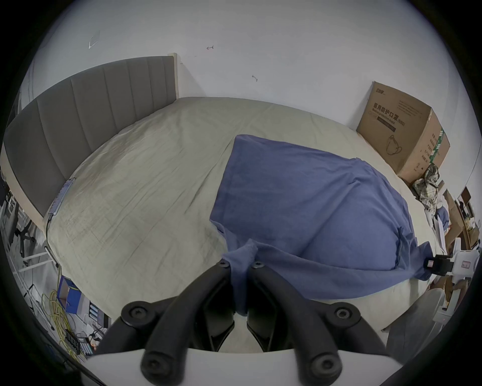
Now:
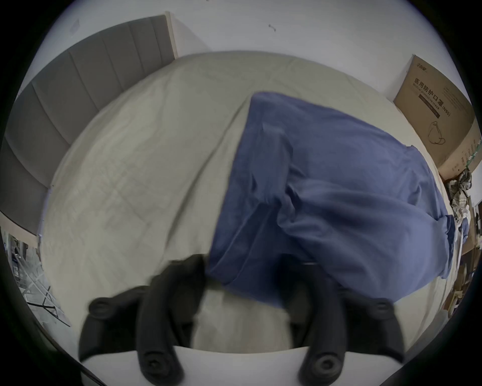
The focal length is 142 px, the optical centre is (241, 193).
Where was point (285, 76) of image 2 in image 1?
[258, 122]
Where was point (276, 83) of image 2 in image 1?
[251, 128]
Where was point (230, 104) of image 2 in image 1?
[223, 141]
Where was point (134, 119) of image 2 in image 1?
[159, 143]
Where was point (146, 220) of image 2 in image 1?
[180, 191]
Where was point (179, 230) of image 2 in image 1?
[200, 194]
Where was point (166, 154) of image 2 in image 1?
[188, 164]
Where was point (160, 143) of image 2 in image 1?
[183, 158]
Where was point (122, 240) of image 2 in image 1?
[162, 201]
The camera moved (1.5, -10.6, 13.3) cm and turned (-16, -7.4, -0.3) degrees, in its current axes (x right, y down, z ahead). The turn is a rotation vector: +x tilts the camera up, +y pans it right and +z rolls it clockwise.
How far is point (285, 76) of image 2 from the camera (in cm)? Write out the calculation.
In image 1: (258, 122)
Lens distortion: too large to triangulate
Estimated depth: about 29.8 cm
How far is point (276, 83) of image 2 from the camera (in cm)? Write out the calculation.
In image 1: (251, 128)
Lens distortion: too large to triangulate
Estimated depth: about 26.6 cm
